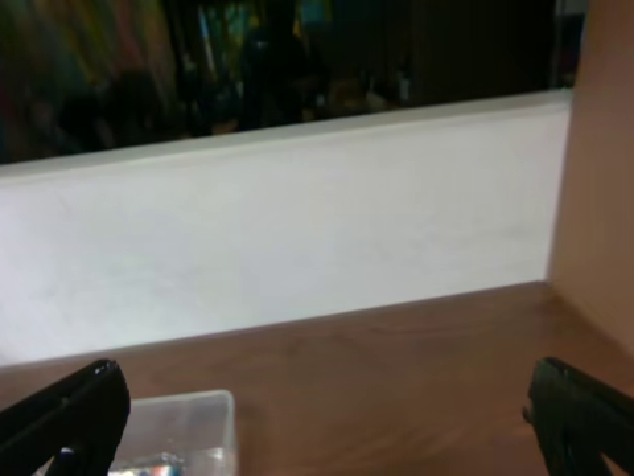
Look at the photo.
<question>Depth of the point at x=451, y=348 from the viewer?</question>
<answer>The distance from the camera to the point at x=451, y=348 is 0.747 metres.</answer>
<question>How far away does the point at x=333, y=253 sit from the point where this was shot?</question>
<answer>The photo places the point at x=333, y=253 at a depth of 0.818 metres.</answer>
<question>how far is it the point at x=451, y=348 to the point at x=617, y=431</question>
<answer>A string stretched from the point at x=451, y=348 to the point at x=617, y=431 would measure 0.723 metres.</answer>
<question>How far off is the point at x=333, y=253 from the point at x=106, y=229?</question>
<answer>As the crow flies, the point at x=106, y=229 to the point at x=333, y=253 is 0.408 metres.</answer>
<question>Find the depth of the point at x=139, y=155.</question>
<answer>From the lens, the point at x=139, y=155 is about 0.719 metres away.</answer>
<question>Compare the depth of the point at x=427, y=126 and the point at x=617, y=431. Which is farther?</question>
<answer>Looking at the point at x=427, y=126 and the point at x=617, y=431, the one further back is the point at x=427, y=126.</answer>
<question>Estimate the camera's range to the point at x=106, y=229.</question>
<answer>The point at x=106, y=229 appears at a camera distance of 0.749 metres.</answer>
